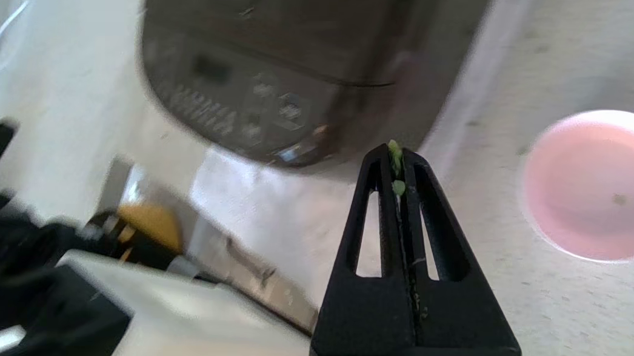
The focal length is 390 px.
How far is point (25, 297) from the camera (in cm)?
27.1
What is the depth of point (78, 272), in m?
0.29
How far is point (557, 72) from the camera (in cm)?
37.0
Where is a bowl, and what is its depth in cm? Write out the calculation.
Location: (608, 186)
Edge pixels: (611, 110), (611, 262)
Apparent size = 262 - 110 = 152 px
Real size: about 12.6 cm
Distance = focal length * real size / apparent size = 390 * 12.6 / 152 = 32.3 cm
